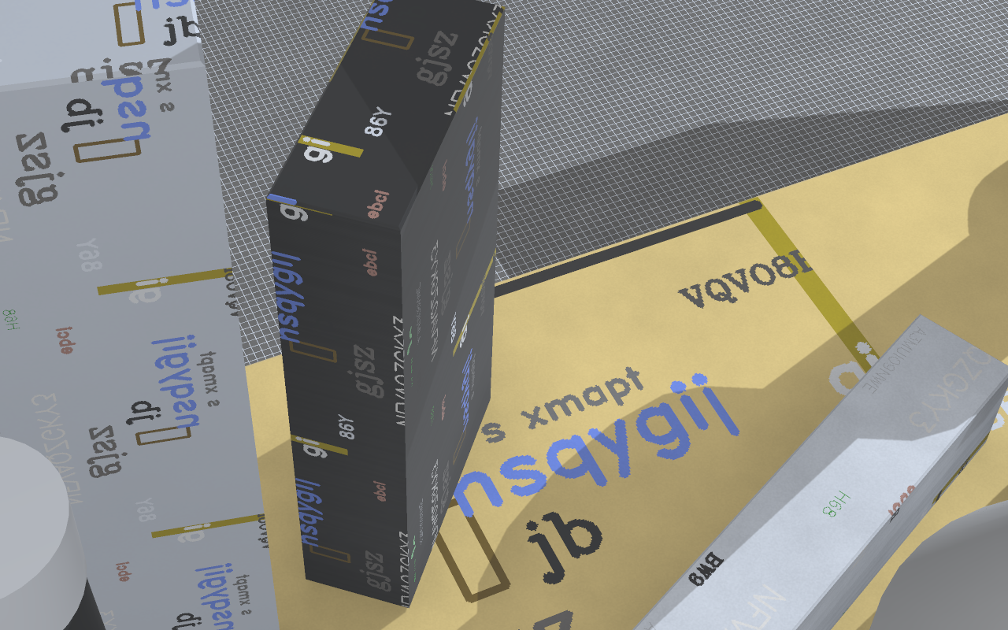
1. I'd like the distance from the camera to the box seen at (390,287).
46.9 centimetres
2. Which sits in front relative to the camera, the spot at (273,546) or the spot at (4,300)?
the spot at (4,300)
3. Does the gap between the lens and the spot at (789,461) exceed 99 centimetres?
nope
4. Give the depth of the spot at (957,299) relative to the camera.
68.7 centimetres
